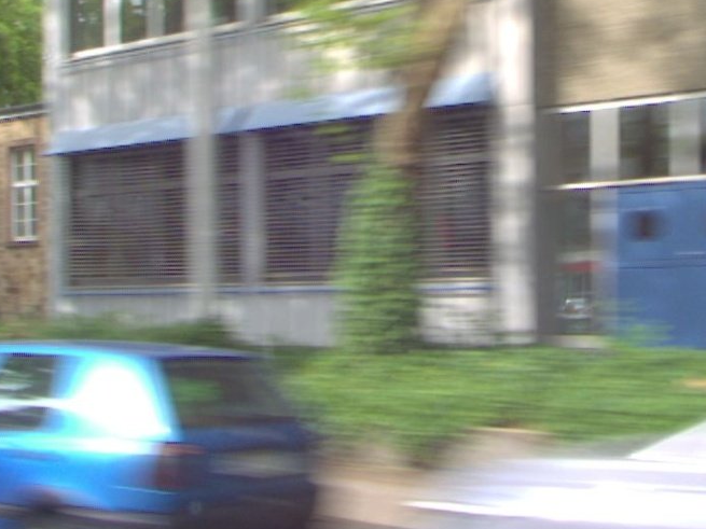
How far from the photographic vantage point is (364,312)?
34.7ft

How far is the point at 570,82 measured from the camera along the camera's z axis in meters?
13.9

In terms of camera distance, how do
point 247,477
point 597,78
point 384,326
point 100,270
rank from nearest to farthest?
point 247,477 → point 384,326 → point 597,78 → point 100,270

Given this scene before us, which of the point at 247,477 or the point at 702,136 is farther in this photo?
the point at 702,136

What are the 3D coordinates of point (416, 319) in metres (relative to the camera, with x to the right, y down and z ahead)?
(0.65, 0.54, 10.58)

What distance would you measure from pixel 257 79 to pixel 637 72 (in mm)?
5810

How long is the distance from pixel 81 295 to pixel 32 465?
13.2 meters

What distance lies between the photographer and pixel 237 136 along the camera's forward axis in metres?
16.3

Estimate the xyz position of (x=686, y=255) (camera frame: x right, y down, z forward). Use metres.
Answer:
(4.19, -0.11, 13.09)

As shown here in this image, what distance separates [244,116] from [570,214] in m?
5.13

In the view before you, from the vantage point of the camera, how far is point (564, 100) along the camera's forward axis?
14.0m

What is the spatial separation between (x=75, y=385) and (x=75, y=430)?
0.26 m

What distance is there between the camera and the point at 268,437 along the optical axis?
18.6 ft

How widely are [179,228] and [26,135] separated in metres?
17.0

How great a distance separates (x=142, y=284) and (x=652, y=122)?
332 inches

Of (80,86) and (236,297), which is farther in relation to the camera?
(80,86)

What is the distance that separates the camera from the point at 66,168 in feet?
60.6

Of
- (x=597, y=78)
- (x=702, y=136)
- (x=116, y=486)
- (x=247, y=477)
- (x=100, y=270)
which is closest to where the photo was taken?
(x=116, y=486)

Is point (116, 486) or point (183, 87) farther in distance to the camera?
point (183, 87)

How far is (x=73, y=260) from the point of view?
18376mm

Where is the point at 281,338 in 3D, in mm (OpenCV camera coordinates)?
(-870, 894, 13202)

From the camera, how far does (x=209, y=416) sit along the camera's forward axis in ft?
19.5

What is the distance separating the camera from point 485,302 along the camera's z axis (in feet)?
45.7
